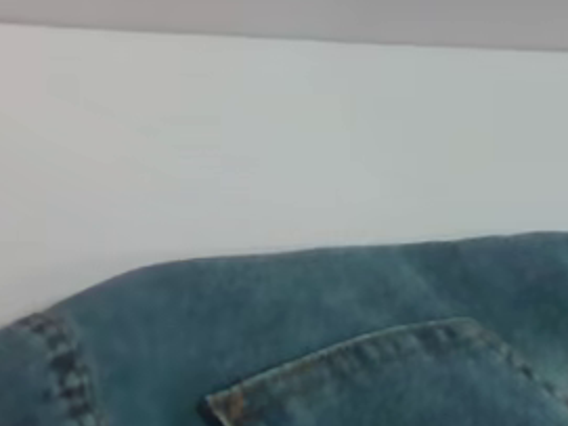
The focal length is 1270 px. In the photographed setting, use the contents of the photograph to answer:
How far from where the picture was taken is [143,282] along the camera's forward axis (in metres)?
0.32

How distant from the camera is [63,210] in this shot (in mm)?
350

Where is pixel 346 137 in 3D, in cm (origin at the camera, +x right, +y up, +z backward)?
(2.1, 2.5, -43.4)

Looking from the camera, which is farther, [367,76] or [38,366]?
[367,76]

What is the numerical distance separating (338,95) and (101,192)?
0.380 ft

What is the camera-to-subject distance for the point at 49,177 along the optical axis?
0.36 m

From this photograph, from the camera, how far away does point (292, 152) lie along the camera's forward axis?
0.41m

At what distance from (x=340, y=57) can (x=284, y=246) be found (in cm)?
10.8

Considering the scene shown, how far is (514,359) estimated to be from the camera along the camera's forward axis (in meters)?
0.39

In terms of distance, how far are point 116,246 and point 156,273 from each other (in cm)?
2.5

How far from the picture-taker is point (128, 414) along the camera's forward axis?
0.986ft

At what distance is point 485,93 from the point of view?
495 mm

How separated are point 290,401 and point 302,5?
0.546ft

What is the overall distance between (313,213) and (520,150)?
116 millimetres

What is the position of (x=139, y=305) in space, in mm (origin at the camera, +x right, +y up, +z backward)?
(-36, -23, -319)

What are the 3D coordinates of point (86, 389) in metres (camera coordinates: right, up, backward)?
(-0.046, -0.041, -0.295)

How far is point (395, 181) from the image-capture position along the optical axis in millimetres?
430

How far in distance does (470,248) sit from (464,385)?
0.06 metres

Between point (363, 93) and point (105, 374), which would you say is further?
point (363, 93)

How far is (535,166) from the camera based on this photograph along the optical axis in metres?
0.48

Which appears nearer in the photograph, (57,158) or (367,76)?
(57,158)
